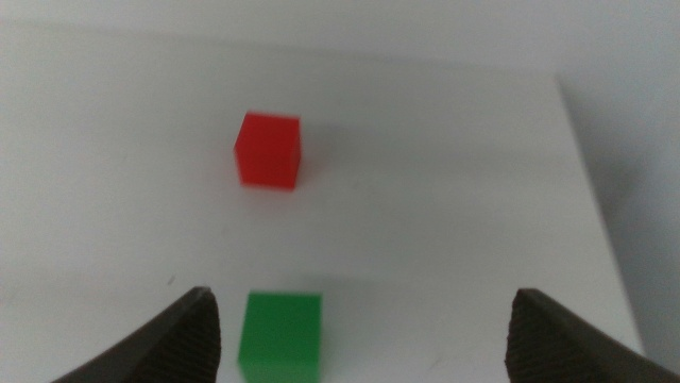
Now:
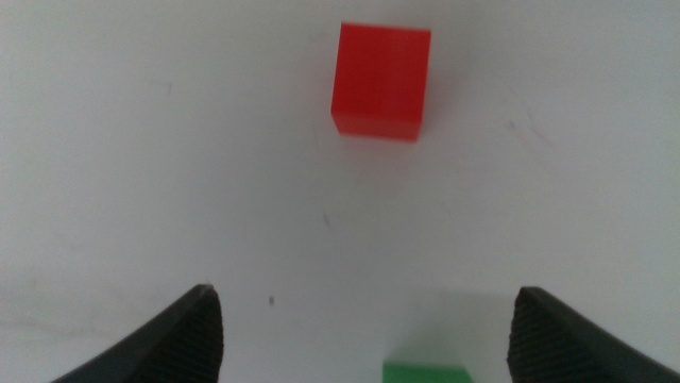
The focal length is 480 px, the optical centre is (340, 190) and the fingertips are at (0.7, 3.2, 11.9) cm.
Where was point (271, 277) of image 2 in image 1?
[178, 264]
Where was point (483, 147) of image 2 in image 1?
[338, 194]
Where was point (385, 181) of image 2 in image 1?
[270, 210]
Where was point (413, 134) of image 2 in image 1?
[291, 184]
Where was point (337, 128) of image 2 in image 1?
[239, 169]
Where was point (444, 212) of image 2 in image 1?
[310, 228]
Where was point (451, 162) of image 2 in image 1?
[316, 202]
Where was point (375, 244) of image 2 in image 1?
[260, 245]
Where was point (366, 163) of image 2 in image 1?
[257, 199]
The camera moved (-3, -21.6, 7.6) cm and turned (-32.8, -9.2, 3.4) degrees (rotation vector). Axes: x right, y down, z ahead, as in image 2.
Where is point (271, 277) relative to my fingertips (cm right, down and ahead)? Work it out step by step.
In image 1: (178, 264)
Lens distortion: small
With the camera's turn undone = (178, 264) rotated by (32.8, 9.2, -3.4) degrees = (249, -14)
Parallax in y = -14 - 277 = -291 px
Pixels from centre = -14 - 190 = -204 px
Depth = (focal length × move down - pixels from centre × move ahead) / parallax = (480 × (-21.6) - (-204) × 7.6) / (-291) = (-10368 - (-1550.4)) / (-291) = -8817.6 / (-291) = 30.3 cm
Right of the camera = (x - centre x) × depth / focal length = (271 - 340) × 30.3 / 480 = -4.4 cm
Down from the camera = (y - centre y) × depth / focal length = (277 - 190) × 30.3 / 480 = 5.5 cm
From the fingertips = (right, down, depth) - fingertips = (-4.4, 5.5, 30.3) - (0.7, 3.2, 11.9) = (-5.1, 2.3, 18.4) cm
If I closed now, would that point be between the fingertips? no
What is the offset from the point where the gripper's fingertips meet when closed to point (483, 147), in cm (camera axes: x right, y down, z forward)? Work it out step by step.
In image 1: (338, 194)
Lens distortion: small
With the camera's turn undone = (338, 194) rotated by (32.8, 9.2, -3.4) degrees = (416, -119)
Parallax in y = -119 - 147 = -266 px
Pixels from centre = -119 - 190 = -309 px
Depth = (focal length × move down - pixels from centre × move ahead) / parallax = (480 × (-21.6) - (-309) × 7.6) / (-266) = (-10368 - (-2348.4)) / (-266) = -8019.6 / (-266) = 30.1 cm
Right of the camera = (x - centre x) × depth / focal length = (483 - 340) × 30.1 / 480 = 9.0 cm
Down from the camera = (y - centre y) × depth / focal length = (147 - 190) × 30.1 / 480 = -2.7 cm
From the fingertips = (right, down, depth) - fingertips = (9.0, -2.7, 30.1) - (0.7, 3.2, 11.9) = (8.3, -5.9, 18.2) cm
If I closed now, would that point be between the fingertips? no
